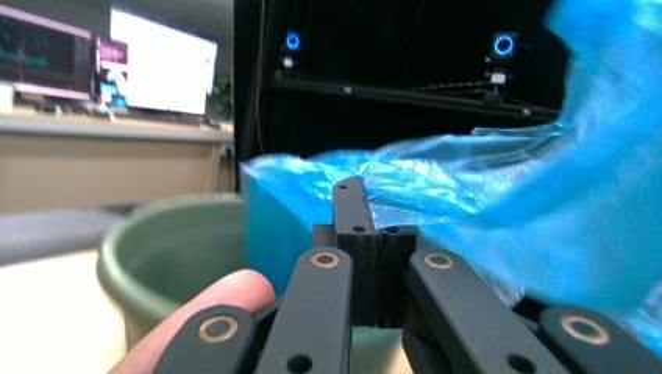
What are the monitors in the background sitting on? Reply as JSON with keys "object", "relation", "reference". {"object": "monitors", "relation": "on", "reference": "desk"}
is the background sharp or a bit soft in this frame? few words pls A bit soft and blurry
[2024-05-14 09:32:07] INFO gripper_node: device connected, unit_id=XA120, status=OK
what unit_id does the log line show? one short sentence The log line shows unit_id XA120.
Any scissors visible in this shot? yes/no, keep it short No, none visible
What is the distance between the camera and pixel <375, 108> in feet? A rough figure will do. 5 feet
